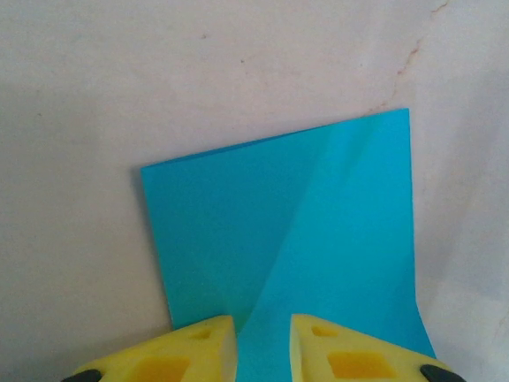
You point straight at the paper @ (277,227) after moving 0.5 centimeters to the right and 2.3 centimeters up.
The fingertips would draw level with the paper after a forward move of 1.6 centimeters.
